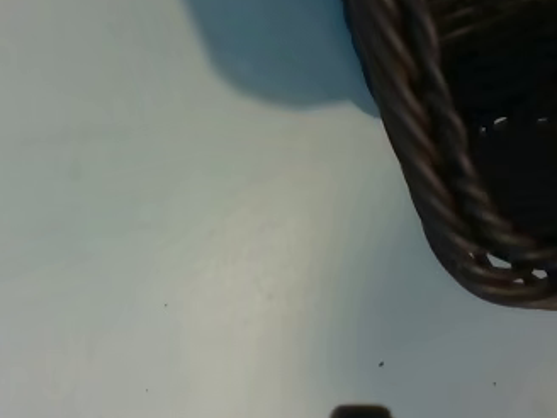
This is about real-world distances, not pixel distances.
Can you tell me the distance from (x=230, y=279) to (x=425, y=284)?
6.8cm

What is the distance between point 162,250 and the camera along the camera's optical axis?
26.5 centimetres

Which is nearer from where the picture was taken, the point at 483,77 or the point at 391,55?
the point at 391,55

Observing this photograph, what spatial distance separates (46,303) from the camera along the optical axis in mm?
259

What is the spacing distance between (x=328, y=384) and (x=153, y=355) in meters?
0.061

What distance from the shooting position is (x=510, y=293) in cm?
20.9

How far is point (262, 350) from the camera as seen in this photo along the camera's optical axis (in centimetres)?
28.7

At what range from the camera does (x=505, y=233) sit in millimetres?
205

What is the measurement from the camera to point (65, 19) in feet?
0.772

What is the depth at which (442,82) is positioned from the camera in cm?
19.6

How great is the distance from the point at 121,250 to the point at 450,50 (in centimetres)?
11.3

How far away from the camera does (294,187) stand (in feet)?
0.893

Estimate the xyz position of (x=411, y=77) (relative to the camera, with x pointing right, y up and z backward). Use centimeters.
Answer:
(2.9, 2.9, -19.3)

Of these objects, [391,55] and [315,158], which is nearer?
[391,55]

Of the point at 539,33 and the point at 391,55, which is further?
the point at 539,33

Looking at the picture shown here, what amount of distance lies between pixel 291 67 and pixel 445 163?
76 millimetres

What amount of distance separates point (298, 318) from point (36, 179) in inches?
3.78

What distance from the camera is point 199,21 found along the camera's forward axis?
24.7 centimetres

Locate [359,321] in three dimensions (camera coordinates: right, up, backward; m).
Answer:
(0.026, -0.037, -0.295)

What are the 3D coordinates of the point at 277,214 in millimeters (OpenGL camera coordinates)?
(0, -2, -273)

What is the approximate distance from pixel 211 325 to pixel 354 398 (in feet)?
0.196
